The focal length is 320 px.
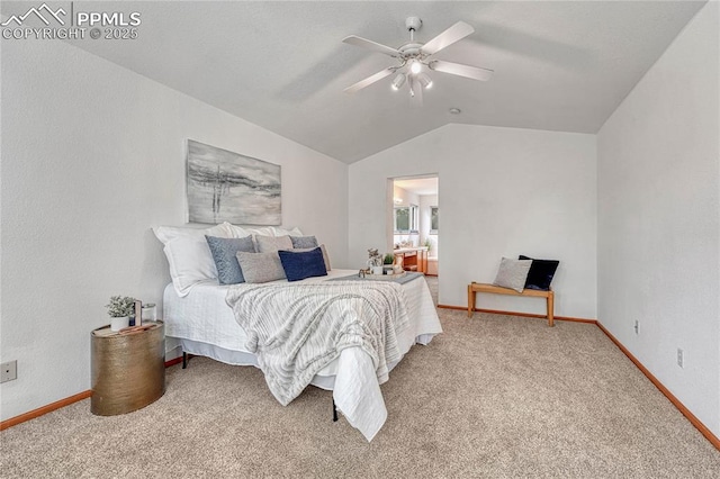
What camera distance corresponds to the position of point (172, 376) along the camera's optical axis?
2.49 metres

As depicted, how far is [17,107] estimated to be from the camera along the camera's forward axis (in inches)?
73.9

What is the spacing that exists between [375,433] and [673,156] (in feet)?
8.34

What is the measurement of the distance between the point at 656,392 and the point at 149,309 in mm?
3575

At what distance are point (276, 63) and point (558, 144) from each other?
3599 millimetres

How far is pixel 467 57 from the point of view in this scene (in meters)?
2.59

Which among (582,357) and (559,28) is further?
(582,357)

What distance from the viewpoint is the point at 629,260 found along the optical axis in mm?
2852

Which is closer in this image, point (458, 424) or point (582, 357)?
point (458, 424)

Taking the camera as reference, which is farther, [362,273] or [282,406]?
[362,273]

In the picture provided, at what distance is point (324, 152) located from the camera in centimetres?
477

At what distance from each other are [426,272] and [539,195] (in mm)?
4251

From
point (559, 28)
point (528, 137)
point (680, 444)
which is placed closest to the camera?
point (680, 444)

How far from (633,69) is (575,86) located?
439 millimetres

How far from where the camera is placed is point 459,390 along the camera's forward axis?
7.32ft

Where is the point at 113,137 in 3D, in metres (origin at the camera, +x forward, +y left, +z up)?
(2.34, 1.81, 0.75)

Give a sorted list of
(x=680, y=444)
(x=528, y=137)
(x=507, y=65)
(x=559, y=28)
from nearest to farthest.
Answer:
1. (x=680, y=444)
2. (x=559, y=28)
3. (x=507, y=65)
4. (x=528, y=137)

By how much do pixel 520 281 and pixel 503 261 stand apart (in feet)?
1.22

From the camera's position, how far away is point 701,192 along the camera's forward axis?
178cm

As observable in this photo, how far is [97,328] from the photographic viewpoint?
2.18 meters

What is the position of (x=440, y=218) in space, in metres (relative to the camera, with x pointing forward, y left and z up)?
(4.79, -1.21, 0.31)

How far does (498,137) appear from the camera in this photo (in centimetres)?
443

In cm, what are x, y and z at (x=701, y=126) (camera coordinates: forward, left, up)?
(179, -192, 64)
